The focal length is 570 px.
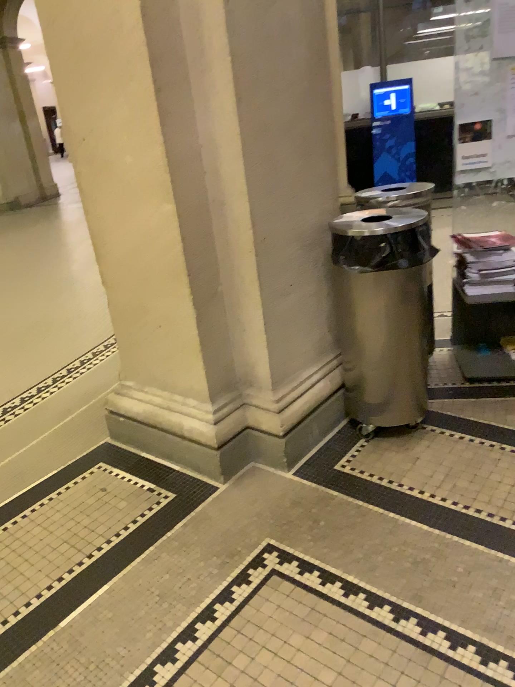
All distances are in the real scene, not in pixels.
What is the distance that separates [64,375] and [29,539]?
5.06ft

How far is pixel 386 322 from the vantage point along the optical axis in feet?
7.13

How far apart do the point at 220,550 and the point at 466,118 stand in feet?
7.20

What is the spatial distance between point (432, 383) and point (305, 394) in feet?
2.49

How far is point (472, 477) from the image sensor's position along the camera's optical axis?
2.10 m

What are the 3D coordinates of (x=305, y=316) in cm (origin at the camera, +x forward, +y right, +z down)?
(242, 21, -8)

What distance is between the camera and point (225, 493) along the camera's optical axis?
2209mm

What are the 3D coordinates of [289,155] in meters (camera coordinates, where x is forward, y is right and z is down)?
(2.18, 0.13, -0.69)

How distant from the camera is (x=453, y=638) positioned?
1510 millimetres

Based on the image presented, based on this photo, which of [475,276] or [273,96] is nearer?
[273,96]

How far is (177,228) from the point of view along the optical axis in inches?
79.6

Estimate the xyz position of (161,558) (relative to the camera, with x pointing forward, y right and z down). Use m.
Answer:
(1.91, -0.32, 0.75)

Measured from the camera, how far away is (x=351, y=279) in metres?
2.24

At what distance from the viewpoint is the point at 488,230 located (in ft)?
9.16

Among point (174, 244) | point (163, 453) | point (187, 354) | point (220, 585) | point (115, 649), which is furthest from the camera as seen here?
point (163, 453)

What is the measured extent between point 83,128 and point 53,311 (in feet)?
9.51

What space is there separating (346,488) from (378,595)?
526 millimetres

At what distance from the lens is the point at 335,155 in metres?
2.41

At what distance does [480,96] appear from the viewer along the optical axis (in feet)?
8.59

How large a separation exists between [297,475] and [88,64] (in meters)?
1.70

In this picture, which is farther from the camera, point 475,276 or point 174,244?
point 475,276

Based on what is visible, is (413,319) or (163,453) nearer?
(413,319)

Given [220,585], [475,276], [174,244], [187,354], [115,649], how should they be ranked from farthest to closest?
[475,276] → [187,354] → [174,244] → [220,585] → [115,649]
